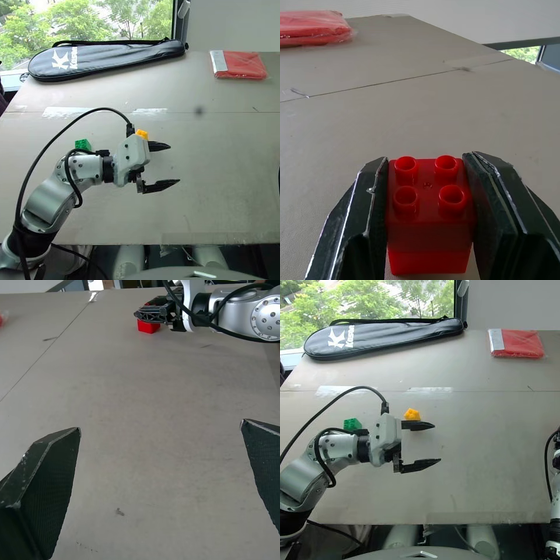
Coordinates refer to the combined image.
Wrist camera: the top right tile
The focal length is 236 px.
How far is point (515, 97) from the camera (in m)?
0.216
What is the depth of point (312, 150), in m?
0.159
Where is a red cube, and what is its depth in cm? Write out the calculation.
Position in the image: (428, 212)
Edges: (386, 216), (474, 213)
Apparent span = sqrt((474 - 386)^2 + (216 - 213)^2) = 88 px
Real span: about 2.8 cm
Distance = focal length * real span / apparent span = 236 * 2.8 / 88 = 7.5 cm
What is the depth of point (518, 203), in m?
0.061
